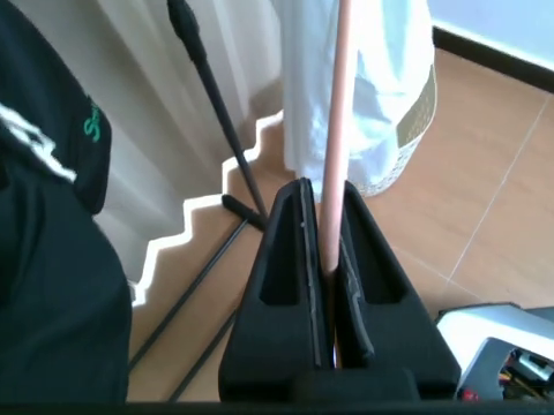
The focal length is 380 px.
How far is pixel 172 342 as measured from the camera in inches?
44.70

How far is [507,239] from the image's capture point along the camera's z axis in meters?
1.08

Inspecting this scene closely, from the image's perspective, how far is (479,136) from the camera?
1.26 m

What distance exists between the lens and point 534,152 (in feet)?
3.91

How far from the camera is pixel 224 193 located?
130.5 cm

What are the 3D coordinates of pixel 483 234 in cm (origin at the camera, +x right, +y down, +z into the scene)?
(62.2, 8.2, 110.5)

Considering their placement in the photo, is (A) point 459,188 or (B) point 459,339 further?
(A) point 459,188

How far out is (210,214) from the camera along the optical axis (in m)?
1.30

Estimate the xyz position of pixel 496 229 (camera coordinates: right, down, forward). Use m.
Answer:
(0.663, 0.068, 1.101)

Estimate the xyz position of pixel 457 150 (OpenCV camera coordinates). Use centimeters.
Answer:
(61.6, -19.5, 125.1)

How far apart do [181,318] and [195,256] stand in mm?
201

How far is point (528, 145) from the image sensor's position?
1206 mm

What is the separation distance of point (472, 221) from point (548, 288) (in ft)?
0.87

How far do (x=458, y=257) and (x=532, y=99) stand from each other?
0.67m

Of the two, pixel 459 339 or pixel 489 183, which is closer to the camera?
pixel 459 339

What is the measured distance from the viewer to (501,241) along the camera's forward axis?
108.5cm

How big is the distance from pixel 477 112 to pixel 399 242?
0.58m

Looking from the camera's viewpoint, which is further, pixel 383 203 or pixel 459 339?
pixel 383 203

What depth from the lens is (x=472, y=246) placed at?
1.09 metres

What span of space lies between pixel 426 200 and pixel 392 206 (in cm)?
10.9

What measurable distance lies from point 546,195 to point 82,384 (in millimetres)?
1282
